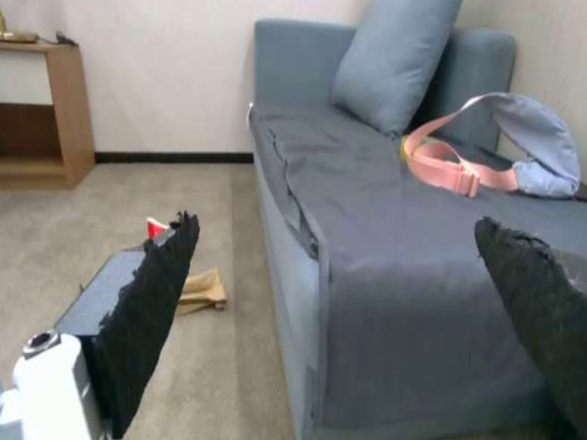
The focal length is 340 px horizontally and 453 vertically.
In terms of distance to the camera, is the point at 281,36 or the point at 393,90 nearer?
the point at 393,90

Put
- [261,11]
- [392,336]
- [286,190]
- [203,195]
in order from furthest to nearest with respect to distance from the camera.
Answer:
[261,11] > [203,195] > [286,190] > [392,336]

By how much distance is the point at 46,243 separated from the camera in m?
1.141

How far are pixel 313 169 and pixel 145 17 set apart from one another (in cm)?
133.7

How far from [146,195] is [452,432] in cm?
135.3

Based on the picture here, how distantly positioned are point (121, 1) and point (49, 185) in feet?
2.394

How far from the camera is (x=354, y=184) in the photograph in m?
0.732

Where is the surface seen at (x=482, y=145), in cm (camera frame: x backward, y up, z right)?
(-108.4, 18.7, 63.2)

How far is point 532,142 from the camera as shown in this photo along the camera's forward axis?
0.824 meters

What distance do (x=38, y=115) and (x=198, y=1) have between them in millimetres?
863

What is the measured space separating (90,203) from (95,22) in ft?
2.339

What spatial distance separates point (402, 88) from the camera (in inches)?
44.73

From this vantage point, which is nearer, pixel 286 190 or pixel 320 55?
pixel 286 190

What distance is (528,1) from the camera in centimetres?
99.3

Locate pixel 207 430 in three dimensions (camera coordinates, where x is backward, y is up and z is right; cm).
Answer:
(-64.7, -30.5, -16.5)

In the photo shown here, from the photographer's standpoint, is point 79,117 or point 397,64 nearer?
point 397,64

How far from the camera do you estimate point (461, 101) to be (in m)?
1.088

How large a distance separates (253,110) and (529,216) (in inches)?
41.72

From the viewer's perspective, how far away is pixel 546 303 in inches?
3.39

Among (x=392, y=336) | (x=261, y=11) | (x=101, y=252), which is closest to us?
(x=392, y=336)

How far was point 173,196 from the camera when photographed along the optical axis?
4.966 feet

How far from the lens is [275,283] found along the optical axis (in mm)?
867

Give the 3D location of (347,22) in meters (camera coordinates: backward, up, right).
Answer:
(-1.819, 0.805, 0.299)
